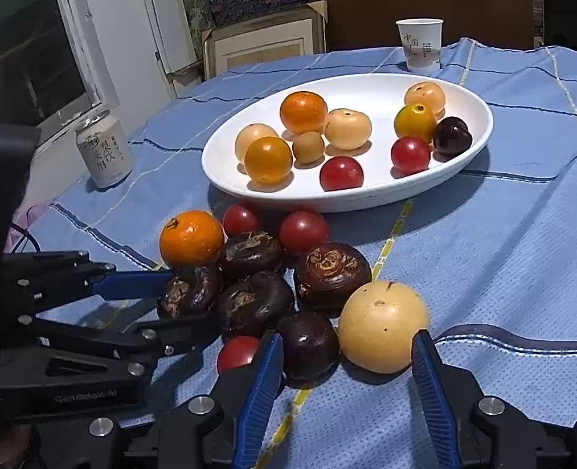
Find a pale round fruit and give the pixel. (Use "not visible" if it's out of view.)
(x=383, y=327)

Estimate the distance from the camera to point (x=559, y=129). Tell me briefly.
Close to 11 inches.

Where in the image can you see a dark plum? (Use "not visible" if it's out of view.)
(x=309, y=344)

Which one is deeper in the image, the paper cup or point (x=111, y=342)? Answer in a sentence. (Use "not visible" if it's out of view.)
It's the paper cup.

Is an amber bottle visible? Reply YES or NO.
NO.

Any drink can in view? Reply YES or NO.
YES.

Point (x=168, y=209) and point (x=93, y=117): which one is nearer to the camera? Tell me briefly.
Closer: point (x=168, y=209)

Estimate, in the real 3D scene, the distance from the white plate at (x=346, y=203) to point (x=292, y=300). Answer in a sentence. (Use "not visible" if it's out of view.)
I'd say 3 inches.

